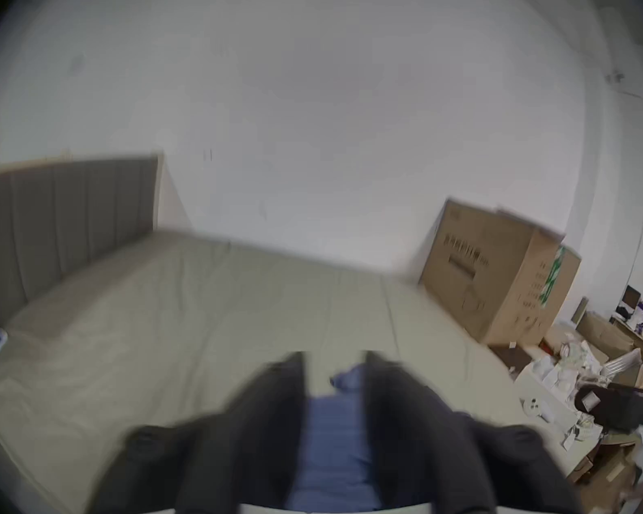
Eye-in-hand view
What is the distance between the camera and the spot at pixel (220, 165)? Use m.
0.990 metres
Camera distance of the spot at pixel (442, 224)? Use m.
1.145 metres
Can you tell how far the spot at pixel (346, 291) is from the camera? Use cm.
89.6 centimetres
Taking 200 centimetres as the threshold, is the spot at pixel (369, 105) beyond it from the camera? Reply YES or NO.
NO
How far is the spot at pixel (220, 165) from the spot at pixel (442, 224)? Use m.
1.190 metres
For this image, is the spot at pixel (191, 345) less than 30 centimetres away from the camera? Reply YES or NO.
NO
